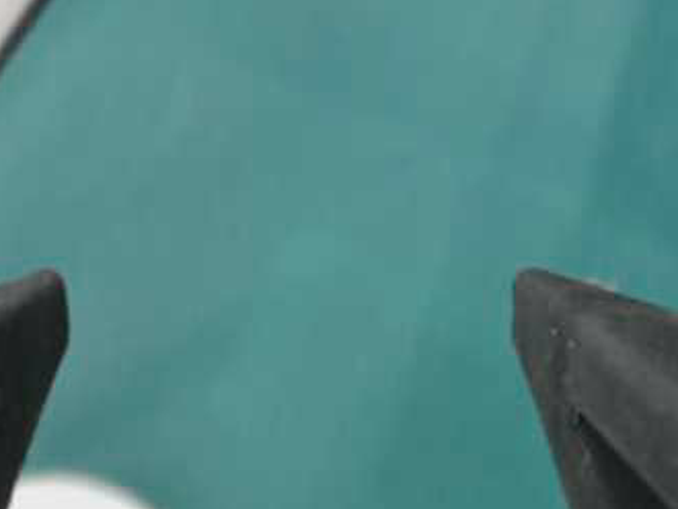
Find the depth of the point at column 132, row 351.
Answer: It's about 37.1 cm away.
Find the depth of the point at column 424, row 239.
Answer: It's about 39.6 cm away.
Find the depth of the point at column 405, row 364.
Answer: It's about 37.9 cm away.
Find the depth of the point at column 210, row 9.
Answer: It's about 41.9 cm away.
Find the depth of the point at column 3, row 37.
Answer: It's about 40.4 cm away.
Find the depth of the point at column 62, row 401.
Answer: It's about 36.3 cm away.
